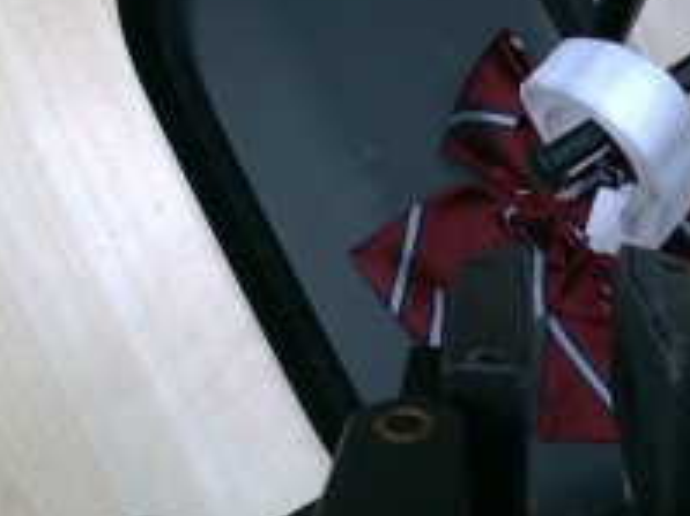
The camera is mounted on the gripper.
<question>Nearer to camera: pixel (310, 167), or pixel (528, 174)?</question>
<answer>pixel (528, 174)</answer>
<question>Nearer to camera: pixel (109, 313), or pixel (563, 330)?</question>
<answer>pixel (563, 330)</answer>
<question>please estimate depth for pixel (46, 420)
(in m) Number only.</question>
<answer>0.319</answer>
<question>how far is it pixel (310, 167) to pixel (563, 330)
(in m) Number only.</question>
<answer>0.115</answer>
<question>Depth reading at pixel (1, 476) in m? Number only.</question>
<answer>0.322</answer>
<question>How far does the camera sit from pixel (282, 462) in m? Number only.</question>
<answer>0.300</answer>
